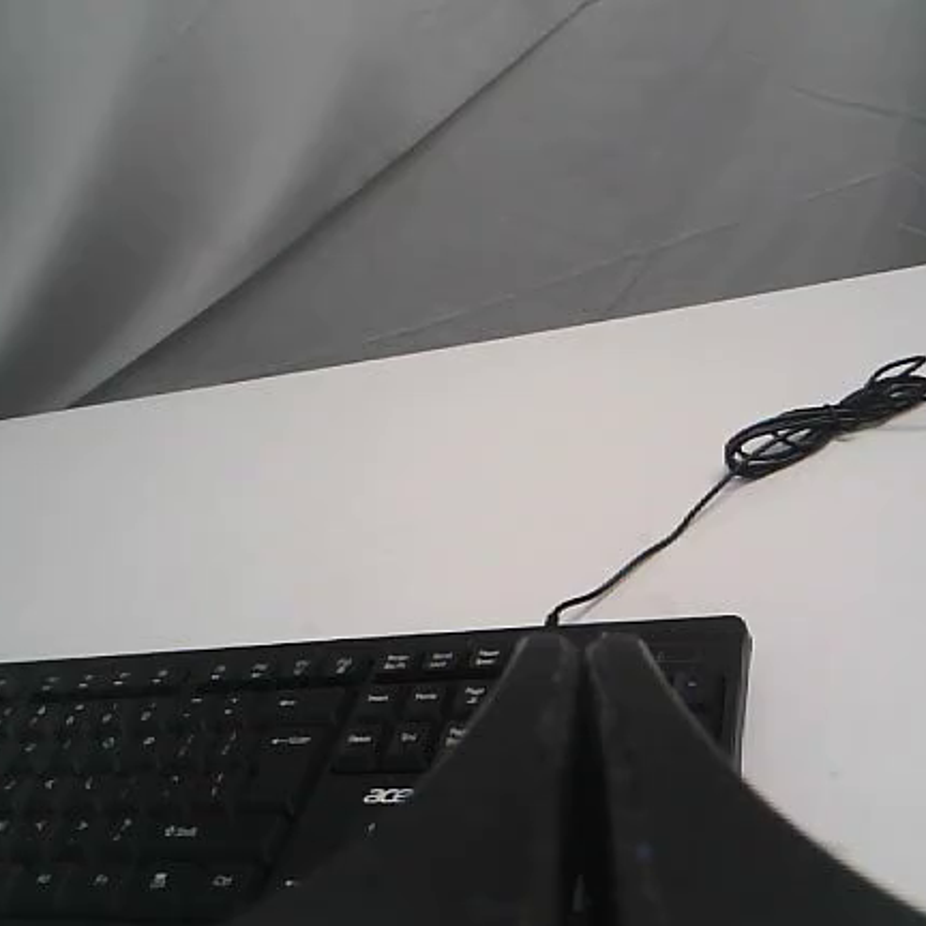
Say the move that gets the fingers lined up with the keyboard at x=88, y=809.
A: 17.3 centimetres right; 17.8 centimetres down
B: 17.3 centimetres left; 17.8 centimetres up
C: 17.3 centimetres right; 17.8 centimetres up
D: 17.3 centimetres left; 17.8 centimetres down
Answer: D
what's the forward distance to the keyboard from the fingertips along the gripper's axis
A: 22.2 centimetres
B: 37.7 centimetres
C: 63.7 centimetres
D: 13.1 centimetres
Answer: A
